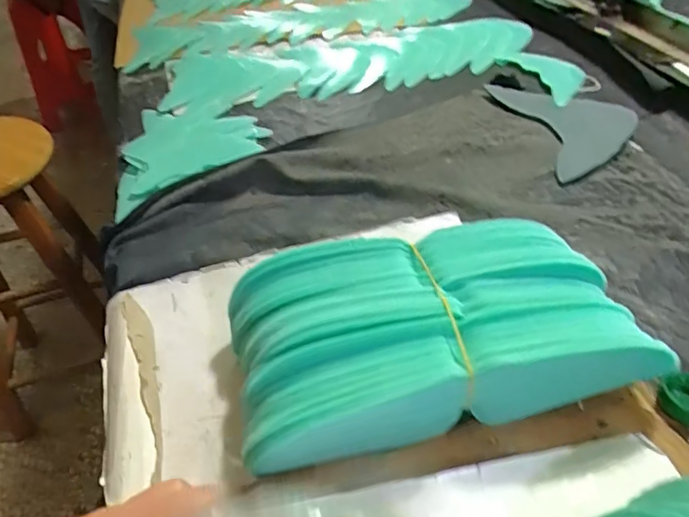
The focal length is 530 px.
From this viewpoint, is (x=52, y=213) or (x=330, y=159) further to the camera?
(x=52, y=213)

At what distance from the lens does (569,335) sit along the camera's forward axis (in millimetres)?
284

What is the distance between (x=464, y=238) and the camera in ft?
1.12

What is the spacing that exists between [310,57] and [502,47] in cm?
25.7

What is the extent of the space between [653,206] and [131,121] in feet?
1.97

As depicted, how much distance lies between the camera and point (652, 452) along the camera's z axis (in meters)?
0.30

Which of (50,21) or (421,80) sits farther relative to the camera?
(50,21)

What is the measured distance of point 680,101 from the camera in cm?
56.8

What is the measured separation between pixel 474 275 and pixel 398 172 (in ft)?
0.62

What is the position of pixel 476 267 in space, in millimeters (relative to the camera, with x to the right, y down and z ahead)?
(82, 5, 326)

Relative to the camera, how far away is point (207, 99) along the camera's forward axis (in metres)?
0.60

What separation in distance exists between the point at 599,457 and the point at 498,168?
29.1 centimetres

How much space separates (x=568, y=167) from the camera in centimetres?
48.1

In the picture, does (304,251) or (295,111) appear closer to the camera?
(304,251)

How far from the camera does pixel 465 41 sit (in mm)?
681

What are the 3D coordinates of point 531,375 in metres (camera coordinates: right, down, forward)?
(0.100, 0.063, 0.283)

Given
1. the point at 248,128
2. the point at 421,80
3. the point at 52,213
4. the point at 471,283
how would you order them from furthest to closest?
1. the point at 52,213
2. the point at 421,80
3. the point at 248,128
4. the point at 471,283

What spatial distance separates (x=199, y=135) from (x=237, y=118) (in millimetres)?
52

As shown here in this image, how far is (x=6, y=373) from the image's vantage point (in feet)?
3.42

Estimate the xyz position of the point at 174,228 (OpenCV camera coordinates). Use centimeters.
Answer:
(-14.8, -2.6, 45.6)

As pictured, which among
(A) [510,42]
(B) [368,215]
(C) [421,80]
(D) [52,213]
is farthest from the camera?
(D) [52,213]

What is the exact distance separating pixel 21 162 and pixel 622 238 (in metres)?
0.88

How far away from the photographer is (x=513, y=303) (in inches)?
12.13
